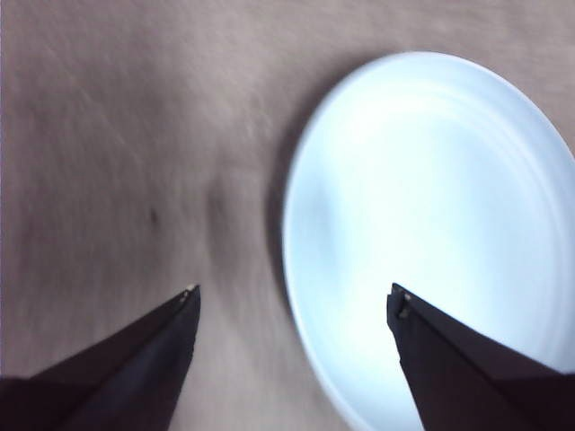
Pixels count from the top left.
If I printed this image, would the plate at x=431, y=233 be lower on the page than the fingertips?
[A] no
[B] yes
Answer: A
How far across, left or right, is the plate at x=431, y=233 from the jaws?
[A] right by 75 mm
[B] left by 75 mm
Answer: A
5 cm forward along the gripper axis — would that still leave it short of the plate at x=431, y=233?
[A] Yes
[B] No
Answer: A
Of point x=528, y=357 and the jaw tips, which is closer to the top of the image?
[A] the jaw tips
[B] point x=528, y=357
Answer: A
